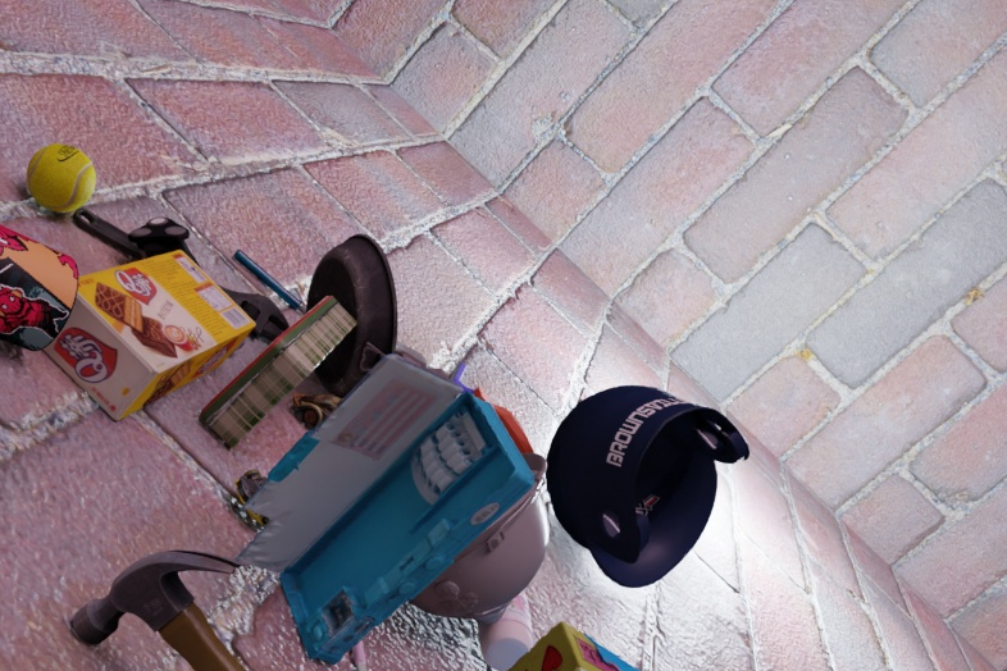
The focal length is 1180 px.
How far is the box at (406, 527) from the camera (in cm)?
87.3
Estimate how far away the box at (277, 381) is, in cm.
112.4
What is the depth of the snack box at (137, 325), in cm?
105.3
